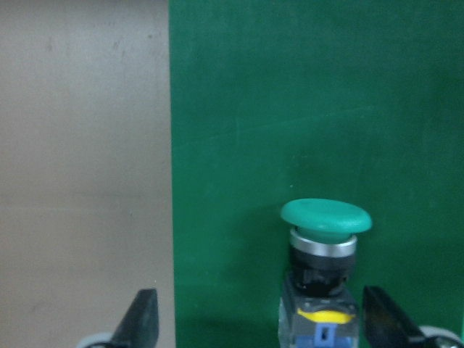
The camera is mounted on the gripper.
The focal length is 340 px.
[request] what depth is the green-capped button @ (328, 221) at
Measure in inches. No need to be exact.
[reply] 6 inches
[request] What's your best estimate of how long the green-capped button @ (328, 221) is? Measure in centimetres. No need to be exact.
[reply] 4 centimetres
